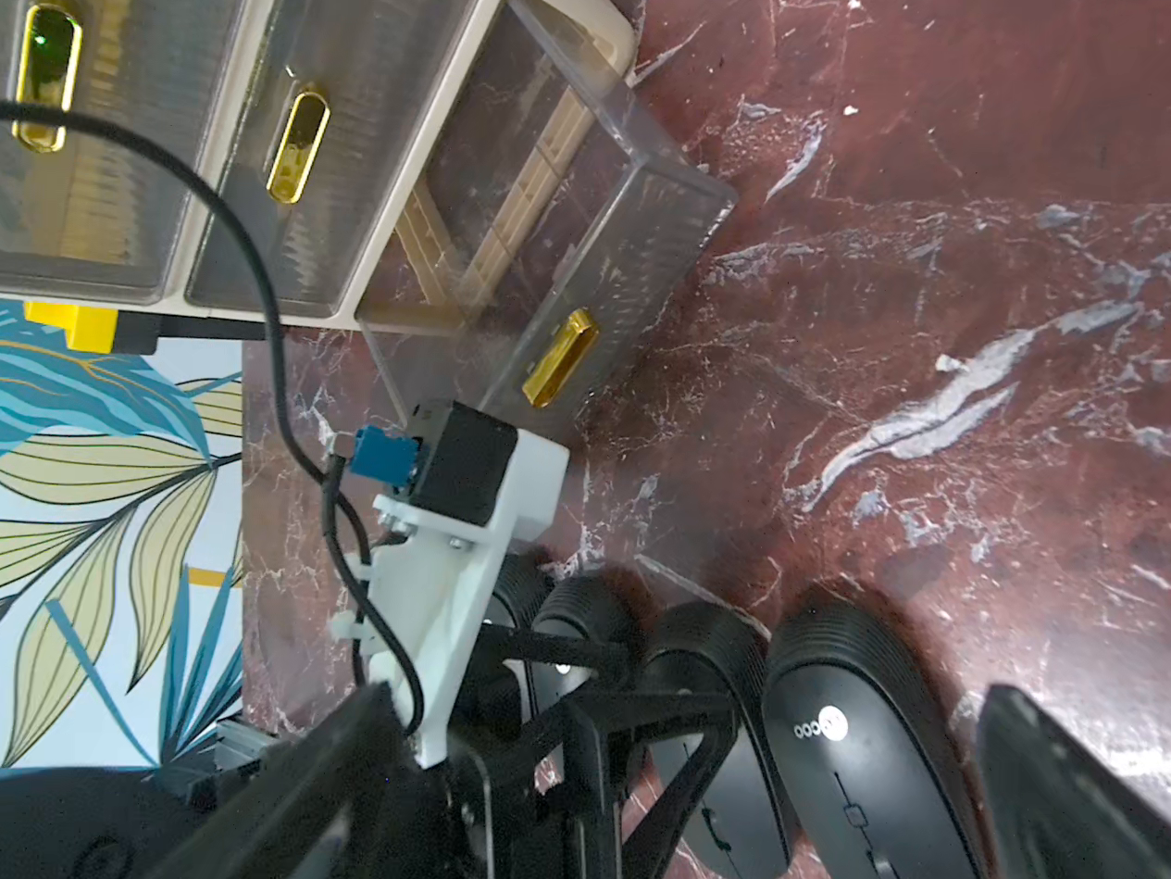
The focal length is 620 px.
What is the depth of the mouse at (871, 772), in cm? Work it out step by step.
True size ≈ 5.8 cm
Edge pixels: (791, 801), (951, 744)
Size in pixels = √((951 - 791)² + (801 - 744)²) = 170 px
Distance = focal length × true size / size in pixels = 620 × 5.8 / 170 = 21.2 cm
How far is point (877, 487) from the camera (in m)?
0.23
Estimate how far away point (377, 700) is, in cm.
9.0
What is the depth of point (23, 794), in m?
0.12
